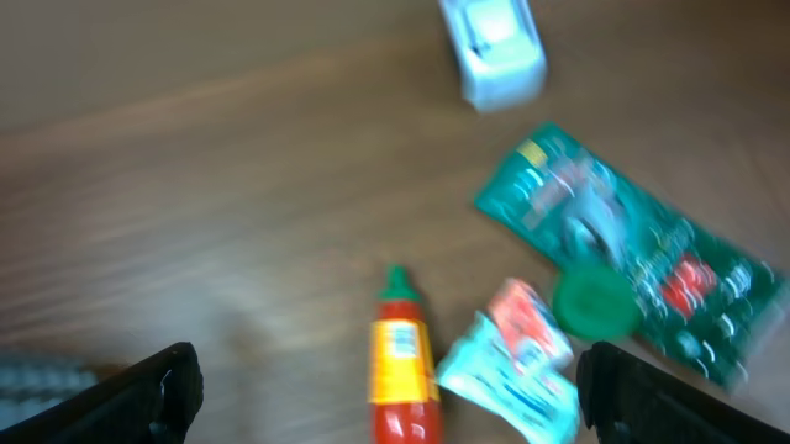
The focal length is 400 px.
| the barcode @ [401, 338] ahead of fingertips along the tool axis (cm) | 21.4 |
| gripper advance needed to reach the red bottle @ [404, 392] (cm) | 17.4 |
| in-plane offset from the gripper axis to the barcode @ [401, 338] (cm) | right 0.6, down 18.6 |
